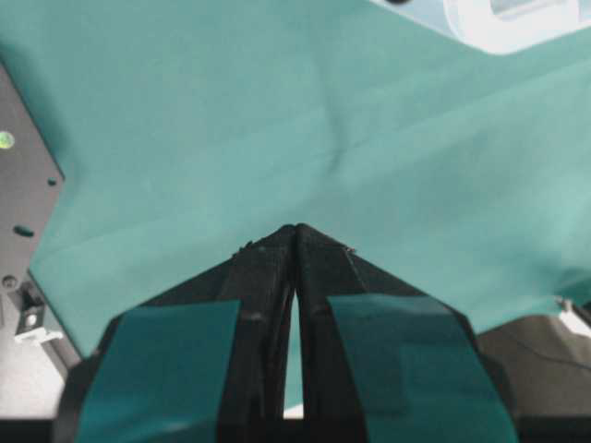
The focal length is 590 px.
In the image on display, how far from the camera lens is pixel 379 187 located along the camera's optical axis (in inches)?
17.77

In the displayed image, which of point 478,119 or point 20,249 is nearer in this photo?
point 20,249

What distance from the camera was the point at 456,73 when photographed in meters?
0.42

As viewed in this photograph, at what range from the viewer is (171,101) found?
0.38 m

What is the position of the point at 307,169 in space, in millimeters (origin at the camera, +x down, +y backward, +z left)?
(-35, -428, -15)

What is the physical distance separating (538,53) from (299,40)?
0.18 metres

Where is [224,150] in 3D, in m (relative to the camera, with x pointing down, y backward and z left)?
(-0.046, -0.404, 0.042)

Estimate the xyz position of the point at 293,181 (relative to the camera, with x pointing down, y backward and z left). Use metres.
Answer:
(-0.027, -0.429, -0.005)

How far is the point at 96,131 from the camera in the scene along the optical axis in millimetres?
376

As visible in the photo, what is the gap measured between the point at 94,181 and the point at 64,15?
4.17 inches

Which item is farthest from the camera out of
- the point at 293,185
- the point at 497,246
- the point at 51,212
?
the point at 497,246

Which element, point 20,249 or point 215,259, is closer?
point 20,249

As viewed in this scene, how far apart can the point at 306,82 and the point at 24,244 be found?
0.22 meters

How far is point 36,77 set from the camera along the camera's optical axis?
13.86 inches

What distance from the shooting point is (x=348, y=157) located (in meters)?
0.43

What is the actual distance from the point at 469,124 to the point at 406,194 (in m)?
0.07

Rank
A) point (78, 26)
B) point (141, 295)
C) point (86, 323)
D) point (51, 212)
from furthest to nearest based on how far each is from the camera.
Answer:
point (51, 212)
point (78, 26)
point (141, 295)
point (86, 323)

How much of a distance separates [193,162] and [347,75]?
121mm

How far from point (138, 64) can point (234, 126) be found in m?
0.07

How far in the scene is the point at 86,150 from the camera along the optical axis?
38.0 centimetres

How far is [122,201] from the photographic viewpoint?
402mm

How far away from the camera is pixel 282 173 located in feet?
1.39

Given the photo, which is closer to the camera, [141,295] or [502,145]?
[141,295]
